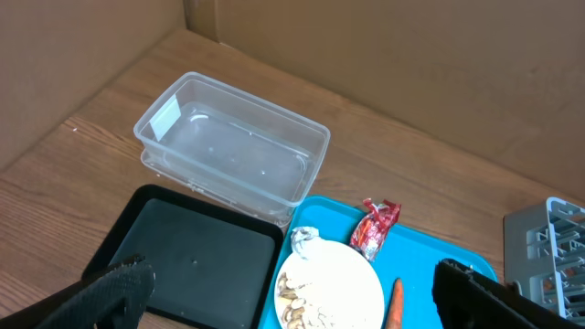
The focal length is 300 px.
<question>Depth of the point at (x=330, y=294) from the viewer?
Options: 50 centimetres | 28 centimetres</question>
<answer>50 centimetres</answer>
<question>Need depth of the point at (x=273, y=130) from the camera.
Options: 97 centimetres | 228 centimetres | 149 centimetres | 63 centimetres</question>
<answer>63 centimetres</answer>
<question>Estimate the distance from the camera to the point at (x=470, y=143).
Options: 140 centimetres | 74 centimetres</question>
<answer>74 centimetres</answer>
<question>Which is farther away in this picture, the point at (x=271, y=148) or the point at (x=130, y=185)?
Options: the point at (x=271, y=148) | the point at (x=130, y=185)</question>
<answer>the point at (x=271, y=148)</answer>
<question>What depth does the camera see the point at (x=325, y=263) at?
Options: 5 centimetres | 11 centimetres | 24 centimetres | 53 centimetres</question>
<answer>53 centimetres</answer>
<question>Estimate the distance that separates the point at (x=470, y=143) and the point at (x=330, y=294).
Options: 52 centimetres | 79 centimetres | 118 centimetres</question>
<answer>52 centimetres</answer>
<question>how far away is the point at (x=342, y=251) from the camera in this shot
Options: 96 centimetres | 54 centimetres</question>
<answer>54 centimetres</answer>
